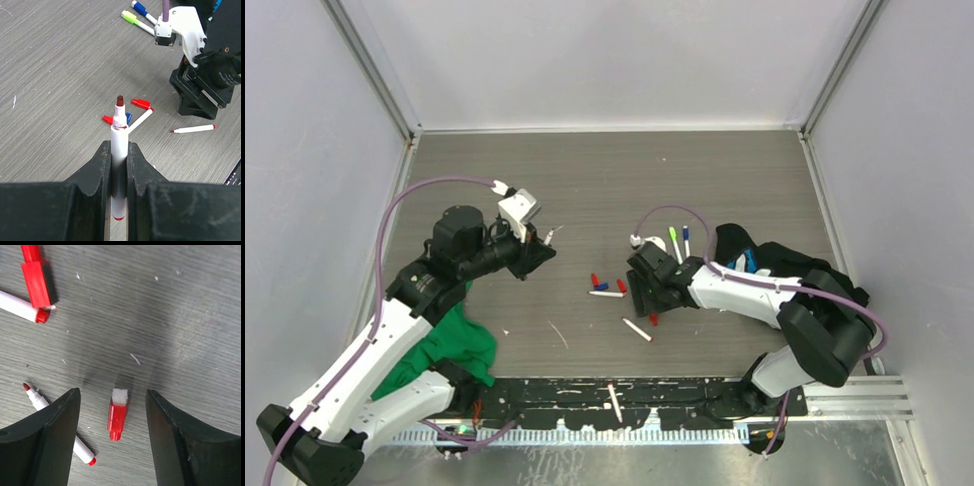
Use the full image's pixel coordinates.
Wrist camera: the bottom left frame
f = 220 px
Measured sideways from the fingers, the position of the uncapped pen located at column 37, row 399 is 5 cm to the left.
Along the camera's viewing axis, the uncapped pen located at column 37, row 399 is 16 cm out.
